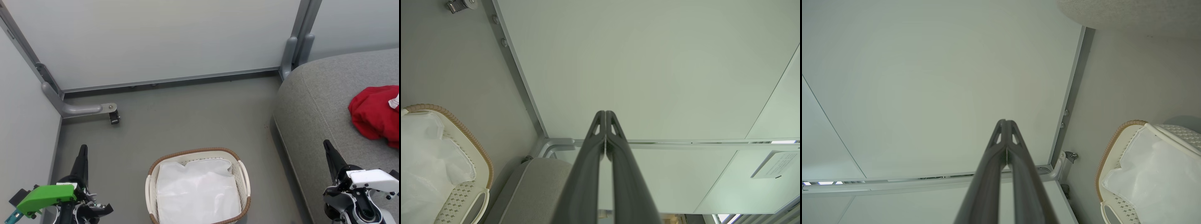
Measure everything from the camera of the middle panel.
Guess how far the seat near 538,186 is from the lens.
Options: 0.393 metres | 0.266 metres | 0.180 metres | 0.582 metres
0.582 metres
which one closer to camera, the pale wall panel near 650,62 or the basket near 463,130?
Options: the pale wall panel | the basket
the basket
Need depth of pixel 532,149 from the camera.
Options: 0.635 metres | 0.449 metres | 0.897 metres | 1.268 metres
0.897 metres
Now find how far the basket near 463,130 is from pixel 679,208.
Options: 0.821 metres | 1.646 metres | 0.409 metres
1.646 metres
